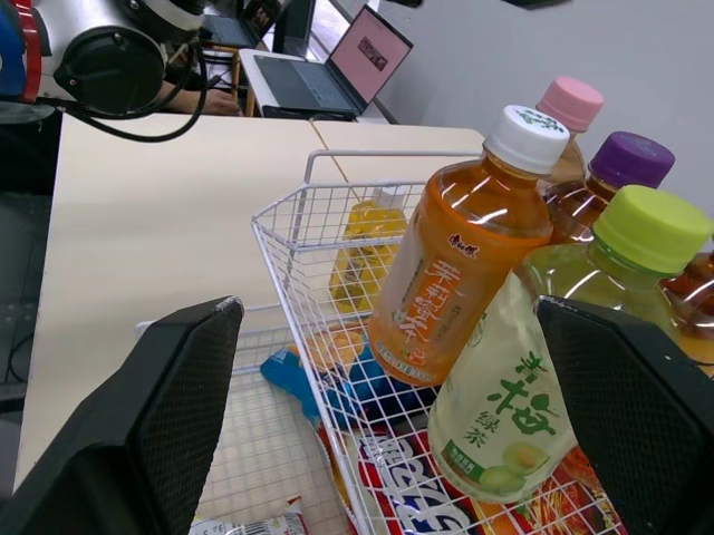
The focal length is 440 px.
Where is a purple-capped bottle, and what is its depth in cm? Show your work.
Location: (628, 158)
Opposite edges: (552, 233), (655, 141)
Apparent size = sqrt((655 - 552)**2 + (233 - 141)**2) = 138 px
Actual size ~ 6.6 cm
Depth = focal length * actual size / apparent size = 440 * 6.6 / 138 = 21.0 cm
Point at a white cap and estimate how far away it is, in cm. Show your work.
Location: (529, 139)
Opposite edges: (498, 122), (559, 157)
Apparent size = sqrt((559 - 498)**2 + (157 - 122)**2) = 70 px
Actual size ~ 3.1 cm
Depth = focal length * actual size / apparent size = 440 * 3.1 / 70 = 19.5 cm
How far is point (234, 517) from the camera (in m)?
0.323
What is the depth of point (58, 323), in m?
0.400
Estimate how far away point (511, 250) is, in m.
0.201
